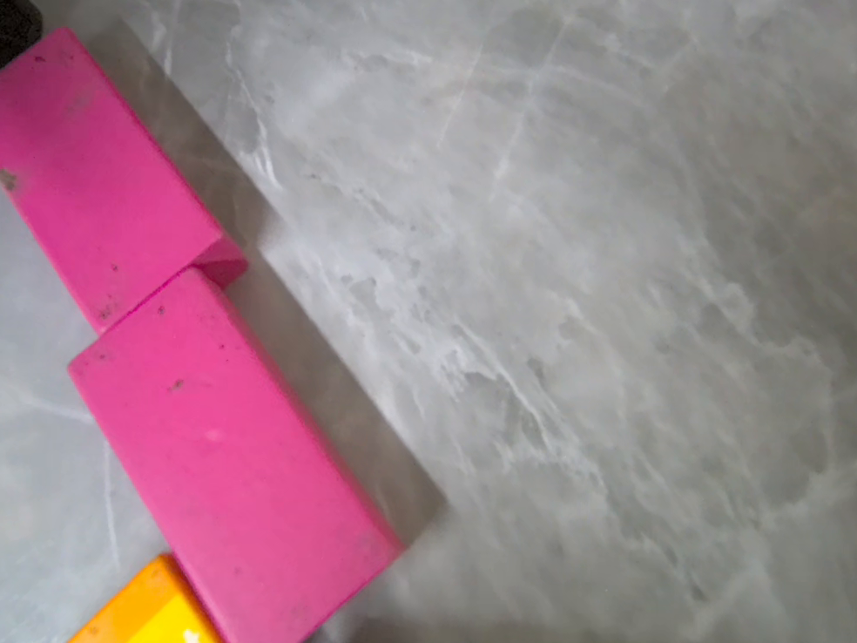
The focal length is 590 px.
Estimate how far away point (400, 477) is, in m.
0.11
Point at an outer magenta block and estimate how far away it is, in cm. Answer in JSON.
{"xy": [92, 177], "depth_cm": 11.3}
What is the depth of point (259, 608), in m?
0.09
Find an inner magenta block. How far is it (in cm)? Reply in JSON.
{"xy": [239, 464], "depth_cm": 9.7}
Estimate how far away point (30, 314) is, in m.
0.12
